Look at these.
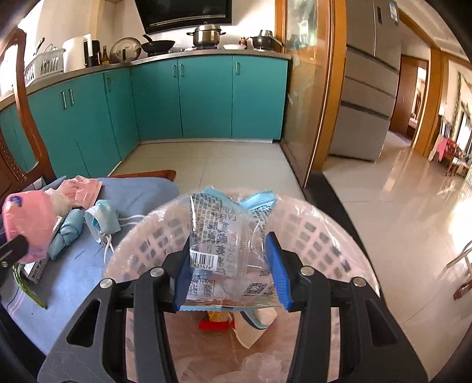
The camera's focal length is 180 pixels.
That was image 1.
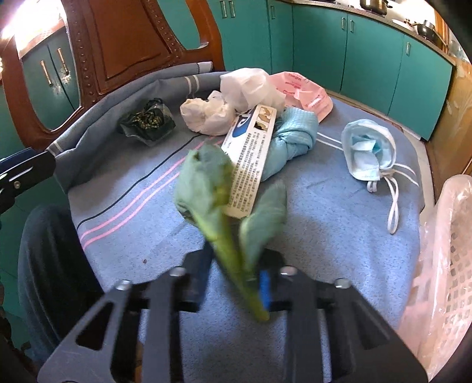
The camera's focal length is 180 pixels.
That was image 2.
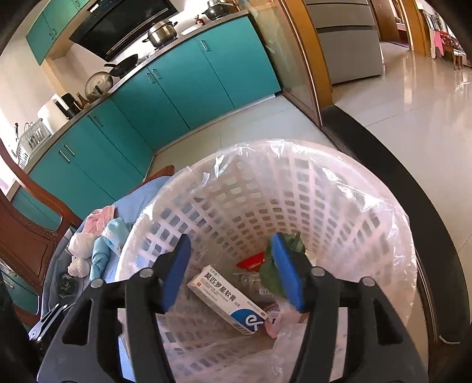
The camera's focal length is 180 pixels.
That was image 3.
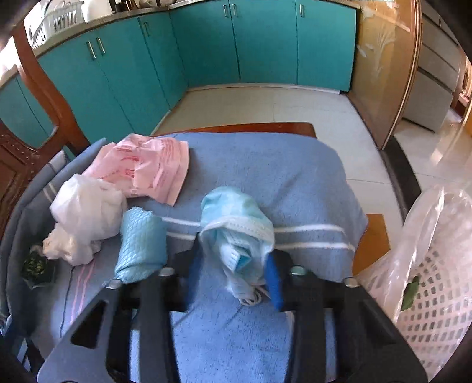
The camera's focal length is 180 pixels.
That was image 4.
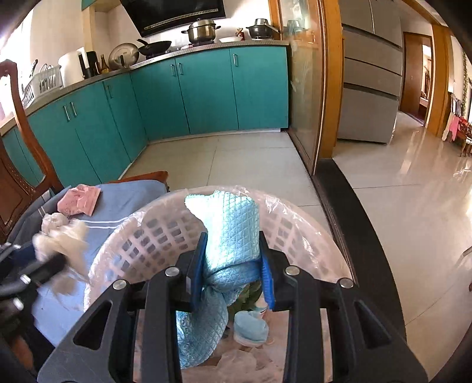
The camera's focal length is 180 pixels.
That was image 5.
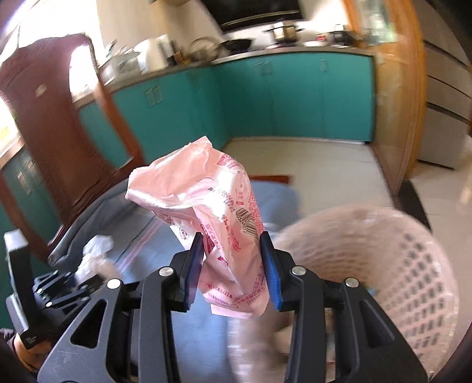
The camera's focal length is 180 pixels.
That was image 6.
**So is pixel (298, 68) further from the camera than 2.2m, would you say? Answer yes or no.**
no

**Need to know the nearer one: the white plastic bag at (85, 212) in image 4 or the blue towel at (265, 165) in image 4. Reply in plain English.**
The white plastic bag is the nearer one.

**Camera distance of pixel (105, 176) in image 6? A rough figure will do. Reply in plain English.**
0.38m.

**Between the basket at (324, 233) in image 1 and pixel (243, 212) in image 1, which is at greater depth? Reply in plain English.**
The basket at (324, 233) in image 1 is further.

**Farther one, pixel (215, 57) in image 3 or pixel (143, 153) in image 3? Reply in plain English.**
Pixel (143, 153) in image 3, I'd say.

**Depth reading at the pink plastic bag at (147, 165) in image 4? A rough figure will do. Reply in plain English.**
Roughly 0.16m.

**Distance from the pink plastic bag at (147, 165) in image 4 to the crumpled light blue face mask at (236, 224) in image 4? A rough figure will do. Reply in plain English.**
My estimate is 0.11m.

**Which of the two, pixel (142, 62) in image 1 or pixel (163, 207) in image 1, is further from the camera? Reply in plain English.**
That's pixel (142, 62) in image 1.

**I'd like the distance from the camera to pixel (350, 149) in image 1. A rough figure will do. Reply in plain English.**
Approximately 1.36m.

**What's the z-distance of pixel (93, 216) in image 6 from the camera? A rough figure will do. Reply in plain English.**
It's 0.33m away.

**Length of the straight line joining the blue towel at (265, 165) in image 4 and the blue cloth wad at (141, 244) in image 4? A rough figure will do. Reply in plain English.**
Best guess: 0.13m.

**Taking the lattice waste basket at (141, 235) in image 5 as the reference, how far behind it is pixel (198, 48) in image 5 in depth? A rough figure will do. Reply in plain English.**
Pixel (198, 48) in image 5 sits 0.81m further back.

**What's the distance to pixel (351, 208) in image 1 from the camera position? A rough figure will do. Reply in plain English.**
0.95m.

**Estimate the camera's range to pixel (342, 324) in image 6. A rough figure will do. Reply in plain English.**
It's 0.05m away.

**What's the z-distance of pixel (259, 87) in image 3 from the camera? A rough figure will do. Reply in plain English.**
Roughly 1.30m.

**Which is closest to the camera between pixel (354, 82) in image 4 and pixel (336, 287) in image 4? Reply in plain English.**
Pixel (336, 287) in image 4, it seems.

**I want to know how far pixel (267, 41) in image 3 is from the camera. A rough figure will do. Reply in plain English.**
Roughly 0.96m from the viewpoint.

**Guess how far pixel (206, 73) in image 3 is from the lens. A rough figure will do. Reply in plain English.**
It's 1.17m away.

